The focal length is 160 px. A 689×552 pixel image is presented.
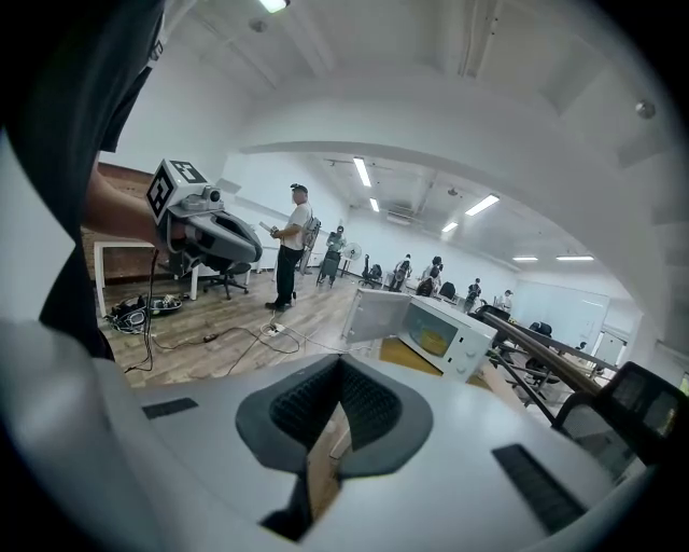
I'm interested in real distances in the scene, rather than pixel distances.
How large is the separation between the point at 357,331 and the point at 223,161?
2.767m

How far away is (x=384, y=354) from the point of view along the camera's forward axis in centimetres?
69.1

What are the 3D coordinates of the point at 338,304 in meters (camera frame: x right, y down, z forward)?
(-0.119, 0.591, 3.310)

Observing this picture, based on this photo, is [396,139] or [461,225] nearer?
[396,139]

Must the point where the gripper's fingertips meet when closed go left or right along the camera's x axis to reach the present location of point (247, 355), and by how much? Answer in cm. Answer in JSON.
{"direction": "left", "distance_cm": 88.0}

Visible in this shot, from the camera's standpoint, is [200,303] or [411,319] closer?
[411,319]

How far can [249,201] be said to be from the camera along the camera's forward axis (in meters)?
2.493

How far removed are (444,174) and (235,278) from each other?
4.751m

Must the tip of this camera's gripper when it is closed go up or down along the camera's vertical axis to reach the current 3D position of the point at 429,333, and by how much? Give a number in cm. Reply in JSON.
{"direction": "down", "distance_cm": 23.7}

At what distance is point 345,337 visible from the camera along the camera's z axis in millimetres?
646

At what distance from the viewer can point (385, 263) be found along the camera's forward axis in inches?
227.93

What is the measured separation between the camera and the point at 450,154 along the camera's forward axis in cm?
105.3

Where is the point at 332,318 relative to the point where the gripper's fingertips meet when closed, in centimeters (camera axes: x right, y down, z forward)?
(-19.2, 64.2, 248.1)

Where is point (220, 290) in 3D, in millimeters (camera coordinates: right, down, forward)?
(-1921, 226, 2153)

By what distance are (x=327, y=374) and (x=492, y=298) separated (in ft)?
23.558

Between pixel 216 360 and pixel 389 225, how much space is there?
5934 mm

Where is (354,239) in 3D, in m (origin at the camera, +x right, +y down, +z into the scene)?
(0.394, -1.367, 6.057)

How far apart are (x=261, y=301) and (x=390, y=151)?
8.407 ft

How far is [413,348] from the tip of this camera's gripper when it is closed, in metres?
0.809

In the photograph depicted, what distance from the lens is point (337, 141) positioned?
1.362 meters

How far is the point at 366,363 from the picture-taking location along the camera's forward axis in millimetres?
93

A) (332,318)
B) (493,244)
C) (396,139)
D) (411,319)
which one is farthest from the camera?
(493,244)

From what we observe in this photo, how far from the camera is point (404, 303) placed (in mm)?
816

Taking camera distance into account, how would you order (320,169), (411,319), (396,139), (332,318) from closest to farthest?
(411,319)
(396,139)
(332,318)
(320,169)

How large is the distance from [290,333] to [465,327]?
1.787m

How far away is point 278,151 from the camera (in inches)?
70.73

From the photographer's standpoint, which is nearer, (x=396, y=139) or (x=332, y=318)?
(x=396, y=139)
